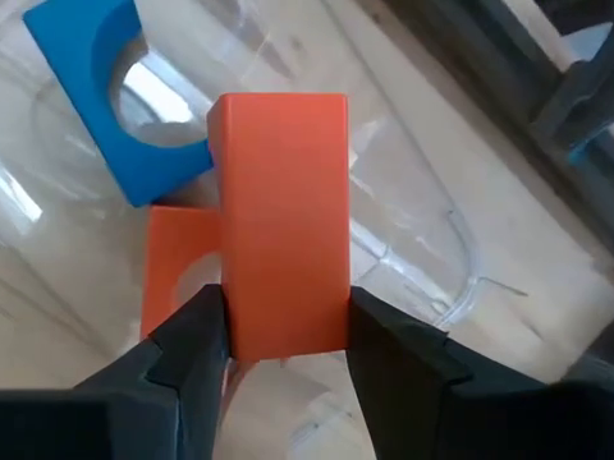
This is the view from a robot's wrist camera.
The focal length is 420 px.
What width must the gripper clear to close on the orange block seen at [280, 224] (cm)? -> 2.9 cm
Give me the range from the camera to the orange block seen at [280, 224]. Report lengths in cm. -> 9.3 cm
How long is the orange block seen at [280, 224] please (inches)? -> 2.3 in
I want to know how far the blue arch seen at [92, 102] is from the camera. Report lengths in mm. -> 117 mm
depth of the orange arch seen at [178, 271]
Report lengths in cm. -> 12.8 cm
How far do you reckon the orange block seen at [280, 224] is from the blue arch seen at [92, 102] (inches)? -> 2.6 in
